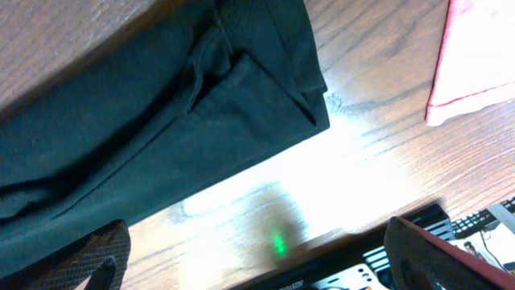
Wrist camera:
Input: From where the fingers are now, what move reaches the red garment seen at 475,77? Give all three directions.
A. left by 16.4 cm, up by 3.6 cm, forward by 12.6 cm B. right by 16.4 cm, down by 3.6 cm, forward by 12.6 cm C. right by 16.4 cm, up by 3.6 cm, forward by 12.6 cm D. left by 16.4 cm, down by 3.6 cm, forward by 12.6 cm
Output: C.
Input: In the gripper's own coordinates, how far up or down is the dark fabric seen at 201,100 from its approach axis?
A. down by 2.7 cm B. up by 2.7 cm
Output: B.
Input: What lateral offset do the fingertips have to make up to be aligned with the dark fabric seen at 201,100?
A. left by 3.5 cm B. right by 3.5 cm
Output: A.
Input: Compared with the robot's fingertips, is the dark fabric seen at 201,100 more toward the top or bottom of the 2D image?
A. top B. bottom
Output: A.
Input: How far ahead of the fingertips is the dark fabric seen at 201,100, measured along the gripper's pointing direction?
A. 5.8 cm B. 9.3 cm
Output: B.
